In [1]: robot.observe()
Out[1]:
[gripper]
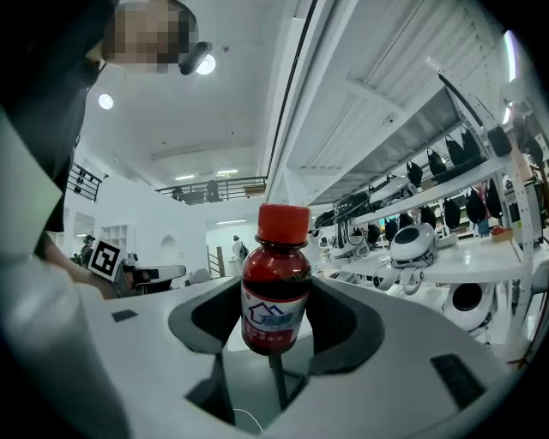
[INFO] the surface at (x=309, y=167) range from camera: 2.83 meters.
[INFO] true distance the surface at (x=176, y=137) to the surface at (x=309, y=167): 5.63 meters.
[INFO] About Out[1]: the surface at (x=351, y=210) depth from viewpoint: 1.00 meters.
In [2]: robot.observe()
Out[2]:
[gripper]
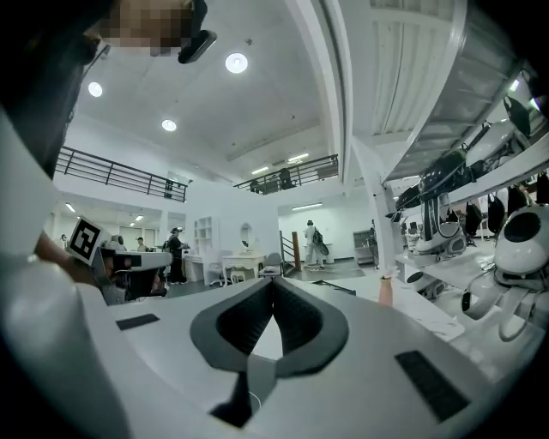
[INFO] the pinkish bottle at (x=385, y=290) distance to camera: 0.37 meters.
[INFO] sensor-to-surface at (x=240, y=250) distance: 3.28 meters.
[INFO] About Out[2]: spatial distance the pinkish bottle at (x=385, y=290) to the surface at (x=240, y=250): 3.25 meters.
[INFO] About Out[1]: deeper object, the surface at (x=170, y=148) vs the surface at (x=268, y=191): The surface at (x=170, y=148).
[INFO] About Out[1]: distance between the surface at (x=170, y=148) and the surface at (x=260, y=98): 4.57 meters.
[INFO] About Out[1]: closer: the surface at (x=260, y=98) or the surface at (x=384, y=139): The surface at (x=384, y=139).
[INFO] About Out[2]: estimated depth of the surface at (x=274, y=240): 3.00 meters.
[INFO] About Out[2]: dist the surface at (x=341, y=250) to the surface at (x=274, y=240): 3.28 meters.
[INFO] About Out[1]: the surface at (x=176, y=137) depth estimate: 4.23 meters.
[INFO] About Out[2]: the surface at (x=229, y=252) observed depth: 3.46 meters.
